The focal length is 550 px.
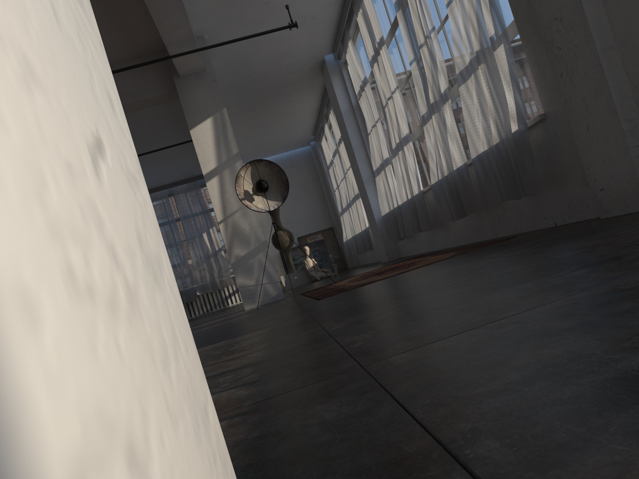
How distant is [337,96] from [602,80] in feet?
24.5

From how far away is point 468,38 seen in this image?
487 centimetres

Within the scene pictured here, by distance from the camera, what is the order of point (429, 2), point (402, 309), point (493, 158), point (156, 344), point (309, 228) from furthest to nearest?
point (309, 228)
point (429, 2)
point (493, 158)
point (402, 309)
point (156, 344)

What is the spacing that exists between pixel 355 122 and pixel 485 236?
501 centimetres

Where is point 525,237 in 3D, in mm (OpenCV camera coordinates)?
(1388, -104, 4197)

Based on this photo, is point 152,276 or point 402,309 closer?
point 152,276

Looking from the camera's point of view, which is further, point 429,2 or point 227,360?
point 429,2

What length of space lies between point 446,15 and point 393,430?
5560 millimetres

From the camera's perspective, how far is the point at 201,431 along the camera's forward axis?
0.22 meters

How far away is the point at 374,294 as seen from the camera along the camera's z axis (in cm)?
327

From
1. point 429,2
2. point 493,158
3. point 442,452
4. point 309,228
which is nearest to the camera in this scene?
point 442,452

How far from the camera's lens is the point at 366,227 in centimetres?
1228

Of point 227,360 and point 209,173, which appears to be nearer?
point 227,360

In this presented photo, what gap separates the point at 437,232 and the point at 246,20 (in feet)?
13.4

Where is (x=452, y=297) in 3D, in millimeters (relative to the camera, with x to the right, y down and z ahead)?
(396, 165, 1993)

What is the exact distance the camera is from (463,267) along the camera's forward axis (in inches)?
126

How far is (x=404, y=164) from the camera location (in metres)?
7.64

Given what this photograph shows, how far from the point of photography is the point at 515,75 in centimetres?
424

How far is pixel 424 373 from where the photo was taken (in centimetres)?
101

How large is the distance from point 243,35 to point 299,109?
4.64 m

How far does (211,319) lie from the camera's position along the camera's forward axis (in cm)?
894

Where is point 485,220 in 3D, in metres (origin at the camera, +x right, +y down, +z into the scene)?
(1.52, -0.33, 5.88)

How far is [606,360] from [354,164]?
1002cm
